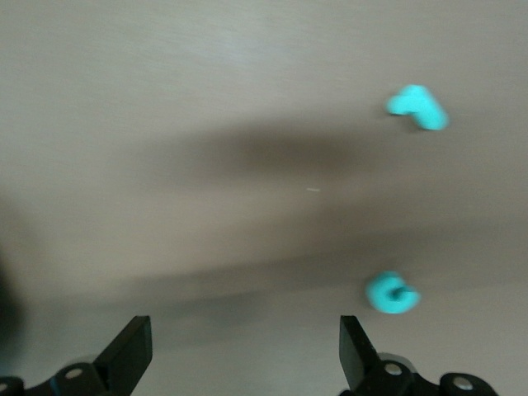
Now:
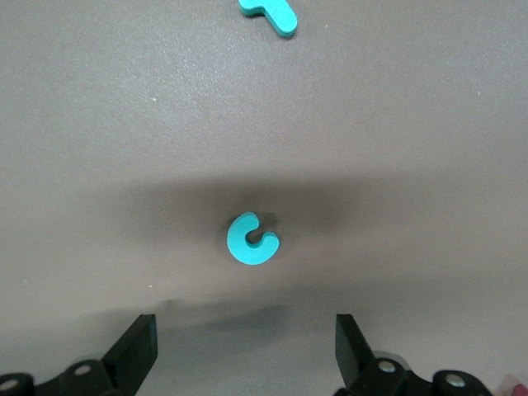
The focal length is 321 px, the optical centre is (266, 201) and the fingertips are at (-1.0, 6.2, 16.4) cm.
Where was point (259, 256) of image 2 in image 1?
[396, 307]
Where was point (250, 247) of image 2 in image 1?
[388, 300]
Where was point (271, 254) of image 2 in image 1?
[409, 307]
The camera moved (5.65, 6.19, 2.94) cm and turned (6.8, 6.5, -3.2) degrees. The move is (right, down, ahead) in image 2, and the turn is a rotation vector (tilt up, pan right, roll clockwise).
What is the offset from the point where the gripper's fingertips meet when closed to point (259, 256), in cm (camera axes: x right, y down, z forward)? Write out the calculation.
In image 1: (396, 307)
Lens distortion: small
Corrected for the turn = (396, 307) rotated by (-6.8, -6.5, 3.2) degrees = (353, 352)
Parallax in y = 352 - 256 = 96 px
Pixels from centre = 352 - 201 = 151 px
Depth = (focal length * move down - pixels from centre * move ahead) / parallax = (321 * 6.19 - 151 * 2.94) / 96 = (1986.99 - 443.94) / 96 = 1543.05 / 96 = 16.1 cm
Right of the camera = (x - centre x) * depth / focal length = (259 - 266) * 16.1 / 321 = -0.4 cm
Down from the camera = (y - centre y) * depth / focal length = (256 - 201) * 16.1 / 321 = 2.8 cm
Offset = (right, down, depth) - fingertips = (-0.4, 2.8, 16.1) - (-1.0, 6.2, 16.4) = (0.6, -3.4, -0.3) cm
If I closed now, would that point be between the fingertips? no
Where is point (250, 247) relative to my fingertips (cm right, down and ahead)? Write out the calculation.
In image 1: (388, 300)
Lens distortion: small
Corrected for the turn = (388, 300) rotated by (-6.8, -6.5, 3.2) degrees = (346, 345)
Parallax in y = 345 - 247 = 98 px
Pixels from centre = 345 - 201 = 144 px
Depth = (focal length * move down - pixels from centre * move ahead) / parallax = (321 * 6.19 - 144 * 2.94) / 98 = (1986.99 - 423.36) / 98 = 1563.63 / 98 = 16.0 cm
Right of the camera = (x - centre x) * depth / focal length = (250 - 266) * 16.0 / 321 = -0.8 cm
Down from the camera = (y - centre y) * depth / focal length = (247 - 201) * 16.0 / 321 = 2.3 cm
Offset = (right, down, depth) - fingertips = (-0.8, 2.3, 16.0) - (-1.0, 6.2, 16.4) = (0.2, -3.9, -0.4) cm
If I closed now, would that point be between the fingertips? no
